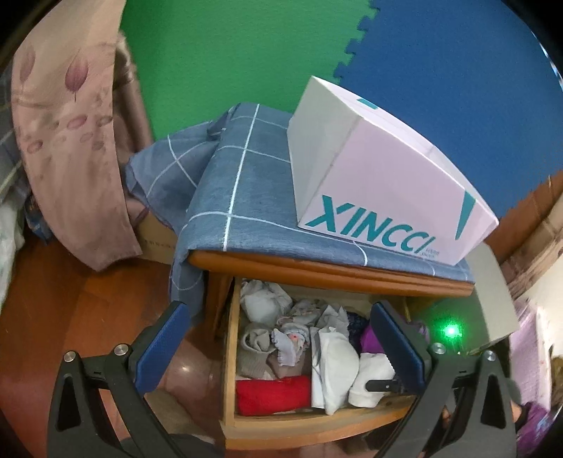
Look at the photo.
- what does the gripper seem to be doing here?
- it seems to be handling clothes in an open drawer.
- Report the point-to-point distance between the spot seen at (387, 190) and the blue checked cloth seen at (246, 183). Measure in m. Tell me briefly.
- Around 0.137 meters.
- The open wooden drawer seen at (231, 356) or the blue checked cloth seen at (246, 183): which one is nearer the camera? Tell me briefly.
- the blue checked cloth
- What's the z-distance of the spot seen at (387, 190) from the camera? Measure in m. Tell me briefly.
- Approximately 0.166 meters.
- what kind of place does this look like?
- a room in a home
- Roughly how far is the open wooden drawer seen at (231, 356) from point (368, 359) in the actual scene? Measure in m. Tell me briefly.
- 0.218 meters
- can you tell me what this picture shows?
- a gripper with two dark jaws with blue pads is in front of an open wooden drawer full of folded fabric items, under a table covered with a blue checked cloth that has a white xinco box on it.
